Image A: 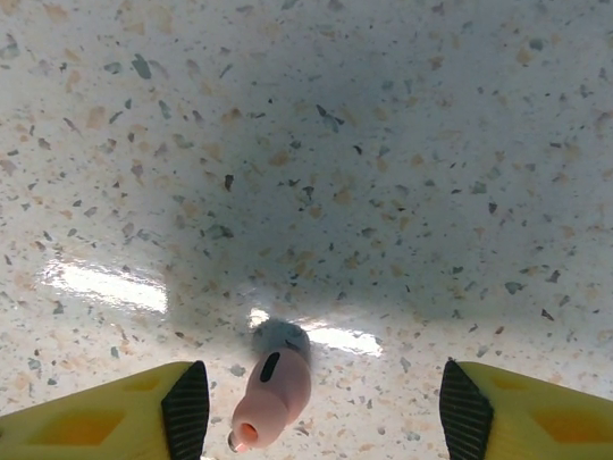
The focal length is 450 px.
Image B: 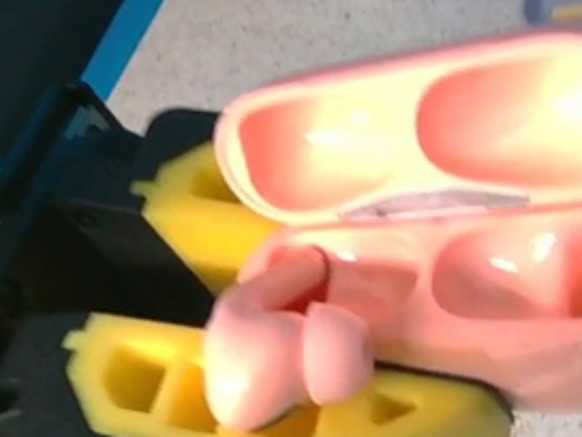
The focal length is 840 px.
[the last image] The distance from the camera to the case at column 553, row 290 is 0.111 m.
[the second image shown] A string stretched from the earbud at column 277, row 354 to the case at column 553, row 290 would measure 0.037 m.
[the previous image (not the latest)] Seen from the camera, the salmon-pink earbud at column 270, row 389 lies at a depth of 0.100 m.
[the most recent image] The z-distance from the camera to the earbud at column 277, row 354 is 0.109 m.
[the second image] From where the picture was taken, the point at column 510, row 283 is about 0.114 m away.
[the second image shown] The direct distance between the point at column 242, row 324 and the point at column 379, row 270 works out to 0.022 m.
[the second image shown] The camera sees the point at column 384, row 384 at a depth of 0.115 m.
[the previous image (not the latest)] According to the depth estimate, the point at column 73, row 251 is 0.104 m from the camera.
